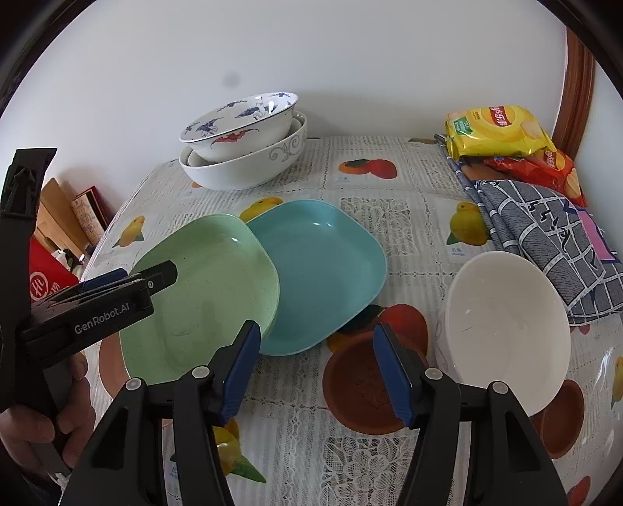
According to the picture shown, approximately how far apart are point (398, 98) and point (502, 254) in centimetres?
34.3

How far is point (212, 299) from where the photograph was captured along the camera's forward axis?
18.1cm

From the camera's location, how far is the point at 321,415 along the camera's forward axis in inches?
6.00

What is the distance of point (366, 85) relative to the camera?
0.320 metres

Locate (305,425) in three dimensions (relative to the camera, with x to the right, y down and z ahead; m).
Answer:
(-0.008, 0.118, 0.149)

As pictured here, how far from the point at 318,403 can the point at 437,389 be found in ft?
0.390

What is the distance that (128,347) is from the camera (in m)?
0.139

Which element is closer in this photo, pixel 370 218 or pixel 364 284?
pixel 364 284

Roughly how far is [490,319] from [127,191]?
2.658 feet

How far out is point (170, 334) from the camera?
0.552ft

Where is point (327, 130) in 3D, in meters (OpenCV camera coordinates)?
(0.020, -0.250, 0.396)

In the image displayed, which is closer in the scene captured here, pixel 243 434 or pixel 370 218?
pixel 243 434

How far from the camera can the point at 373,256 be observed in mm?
203

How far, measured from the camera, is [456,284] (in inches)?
5.29

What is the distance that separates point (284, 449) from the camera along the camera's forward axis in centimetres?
13.8

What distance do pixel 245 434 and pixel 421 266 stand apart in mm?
213

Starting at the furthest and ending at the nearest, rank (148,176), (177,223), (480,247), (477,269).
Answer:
1. (148,176)
2. (177,223)
3. (480,247)
4. (477,269)
